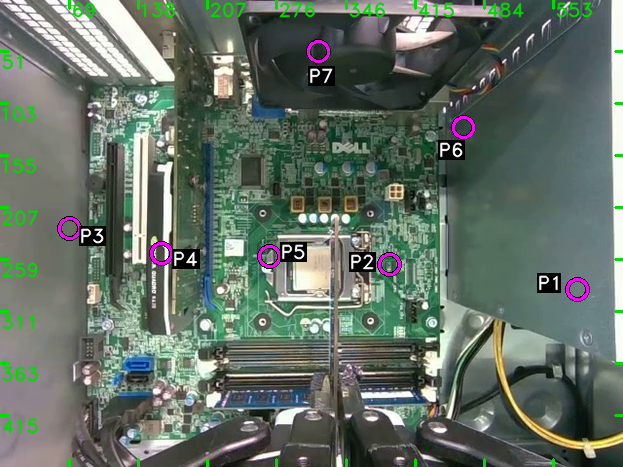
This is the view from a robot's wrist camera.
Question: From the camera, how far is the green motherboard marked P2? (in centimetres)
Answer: 27.3 cm

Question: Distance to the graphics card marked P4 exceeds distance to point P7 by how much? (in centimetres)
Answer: 3.2 cm

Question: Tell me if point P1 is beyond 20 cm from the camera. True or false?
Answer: false

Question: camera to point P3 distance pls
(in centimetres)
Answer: 24.7 cm

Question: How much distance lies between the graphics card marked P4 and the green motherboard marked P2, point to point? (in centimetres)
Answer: 15.3 cm

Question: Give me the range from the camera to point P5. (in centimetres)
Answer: 26.7 cm

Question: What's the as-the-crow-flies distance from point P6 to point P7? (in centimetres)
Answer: 13.3 cm

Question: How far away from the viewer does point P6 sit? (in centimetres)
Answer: 25.4 cm

